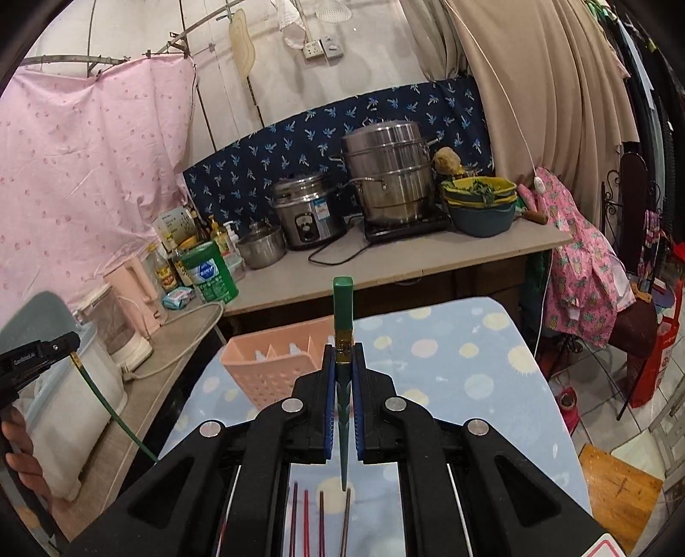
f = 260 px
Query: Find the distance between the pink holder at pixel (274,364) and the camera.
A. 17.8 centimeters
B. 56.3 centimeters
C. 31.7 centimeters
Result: C. 31.7 centimeters
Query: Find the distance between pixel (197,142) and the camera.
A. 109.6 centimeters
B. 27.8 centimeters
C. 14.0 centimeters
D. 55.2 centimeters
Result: A. 109.6 centimeters
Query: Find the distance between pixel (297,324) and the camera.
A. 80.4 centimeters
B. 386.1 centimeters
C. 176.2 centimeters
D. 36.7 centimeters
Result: D. 36.7 centimeters
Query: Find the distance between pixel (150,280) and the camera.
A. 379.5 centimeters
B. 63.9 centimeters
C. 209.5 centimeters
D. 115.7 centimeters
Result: B. 63.9 centimeters
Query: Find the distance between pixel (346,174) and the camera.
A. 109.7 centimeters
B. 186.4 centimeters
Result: A. 109.7 centimeters
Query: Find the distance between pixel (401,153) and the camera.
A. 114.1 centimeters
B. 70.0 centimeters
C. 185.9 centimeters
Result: B. 70.0 centimeters
